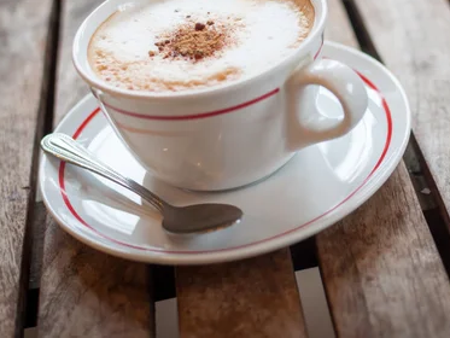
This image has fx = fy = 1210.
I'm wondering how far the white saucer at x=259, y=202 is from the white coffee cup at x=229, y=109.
~4.8 cm.
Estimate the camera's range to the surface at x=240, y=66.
~49.4 cm.
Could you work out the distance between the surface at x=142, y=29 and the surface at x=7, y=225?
~10.2 cm.
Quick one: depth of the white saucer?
~49.8 cm.
